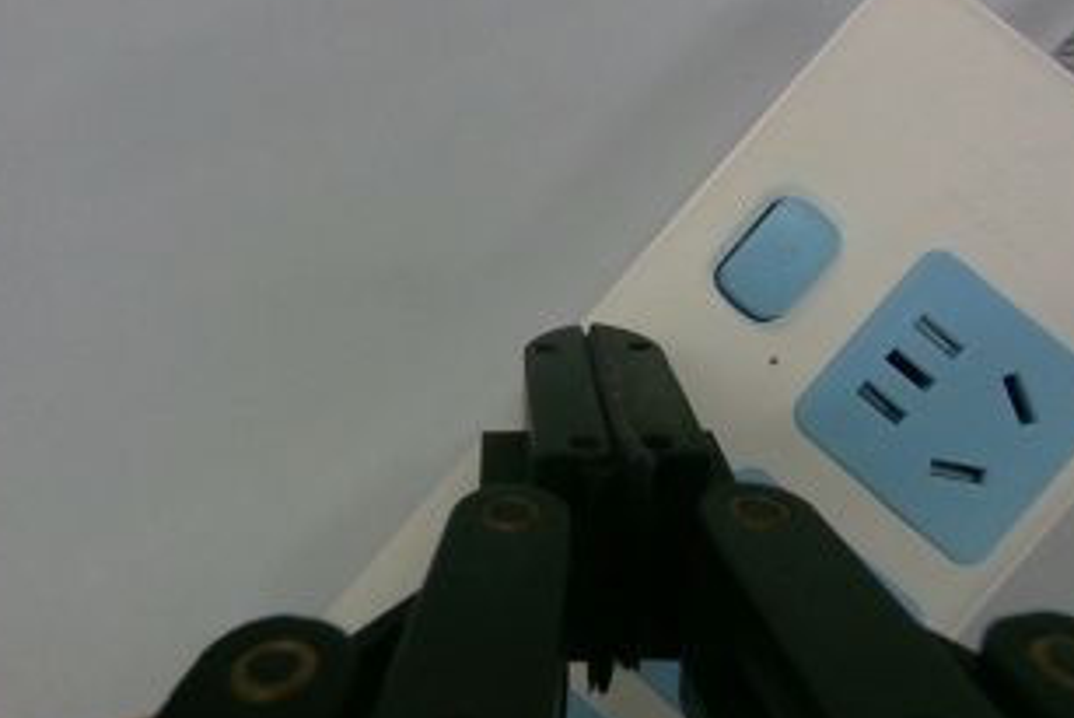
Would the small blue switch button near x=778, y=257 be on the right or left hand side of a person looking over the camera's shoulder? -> right
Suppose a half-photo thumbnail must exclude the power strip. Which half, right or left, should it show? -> left
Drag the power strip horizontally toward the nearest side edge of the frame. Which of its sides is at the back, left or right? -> left
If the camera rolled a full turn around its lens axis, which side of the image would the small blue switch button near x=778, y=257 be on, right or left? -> right
